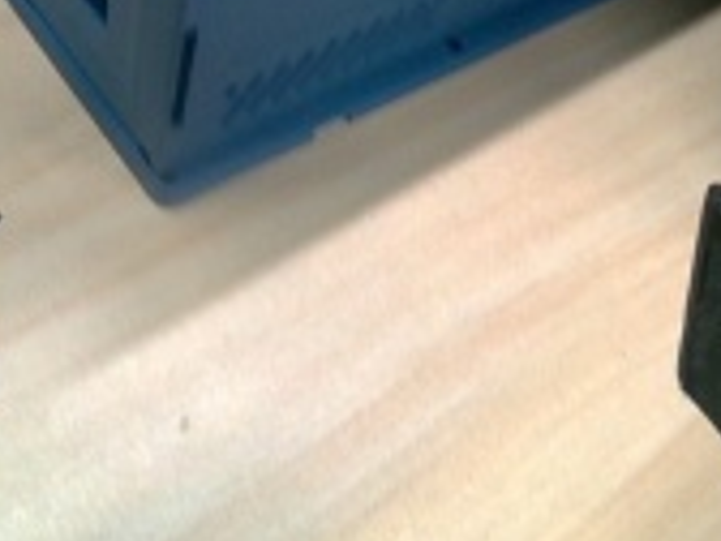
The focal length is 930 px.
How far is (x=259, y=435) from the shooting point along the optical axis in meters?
0.17

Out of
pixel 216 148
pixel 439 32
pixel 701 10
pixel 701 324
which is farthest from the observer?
pixel 701 10

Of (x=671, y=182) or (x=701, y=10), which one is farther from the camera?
(x=701, y=10)

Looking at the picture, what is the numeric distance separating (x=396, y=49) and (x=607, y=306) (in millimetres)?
72

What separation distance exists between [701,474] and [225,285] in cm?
9.8

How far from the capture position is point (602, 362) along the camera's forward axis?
7.80 inches

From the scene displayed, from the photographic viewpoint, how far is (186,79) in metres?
0.16

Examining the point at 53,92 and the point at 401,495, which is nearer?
the point at 401,495

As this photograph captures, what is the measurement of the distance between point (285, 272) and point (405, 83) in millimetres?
58

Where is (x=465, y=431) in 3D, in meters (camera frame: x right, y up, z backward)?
(0.019, -0.030, -0.181)

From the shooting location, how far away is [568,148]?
0.23 m

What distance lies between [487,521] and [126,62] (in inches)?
4.19

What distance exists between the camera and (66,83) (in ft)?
0.64

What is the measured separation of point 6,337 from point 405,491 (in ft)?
0.25

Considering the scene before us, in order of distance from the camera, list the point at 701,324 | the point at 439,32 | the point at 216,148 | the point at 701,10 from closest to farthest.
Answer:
the point at 701,324
the point at 216,148
the point at 439,32
the point at 701,10

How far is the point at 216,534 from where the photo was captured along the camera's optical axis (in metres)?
0.16

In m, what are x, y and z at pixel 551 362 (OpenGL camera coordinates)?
(0.037, -0.018, -0.194)

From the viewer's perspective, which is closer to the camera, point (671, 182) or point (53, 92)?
point (53, 92)

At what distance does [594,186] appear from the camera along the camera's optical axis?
0.22m

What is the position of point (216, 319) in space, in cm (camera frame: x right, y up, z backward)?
(-2.8, -0.9, -17.8)

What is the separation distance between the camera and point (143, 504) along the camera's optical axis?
0.16 meters

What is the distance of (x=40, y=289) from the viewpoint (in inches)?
6.69

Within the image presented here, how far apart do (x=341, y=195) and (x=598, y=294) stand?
0.06m
